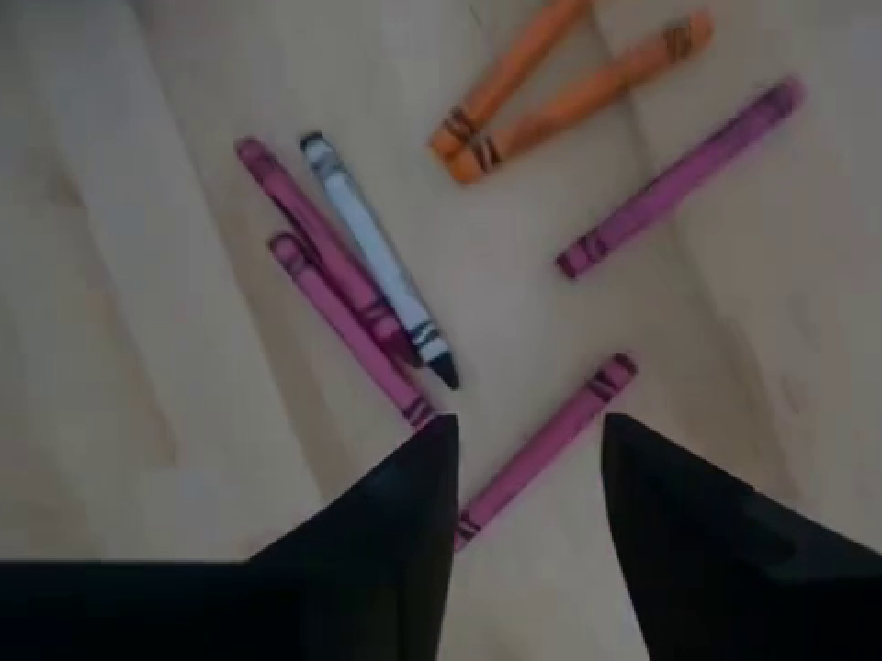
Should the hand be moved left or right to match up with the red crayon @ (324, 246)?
left
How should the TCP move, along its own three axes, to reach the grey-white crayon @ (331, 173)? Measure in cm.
left: 5.5 centimeters, up: 3.7 centimeters and forward: 9.6 centimeters
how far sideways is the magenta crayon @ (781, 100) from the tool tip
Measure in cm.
right: 7.2 centimeters
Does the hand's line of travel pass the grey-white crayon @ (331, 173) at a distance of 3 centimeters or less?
no
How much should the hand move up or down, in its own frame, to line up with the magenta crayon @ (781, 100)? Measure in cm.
up: 5.8 centimeters
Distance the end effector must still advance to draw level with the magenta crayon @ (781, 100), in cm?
7.6 centimeters
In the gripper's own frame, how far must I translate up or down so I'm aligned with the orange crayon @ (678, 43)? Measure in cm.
up: 7.3 centimeters
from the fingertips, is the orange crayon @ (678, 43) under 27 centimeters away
yes
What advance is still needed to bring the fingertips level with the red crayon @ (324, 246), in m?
0.091 meters
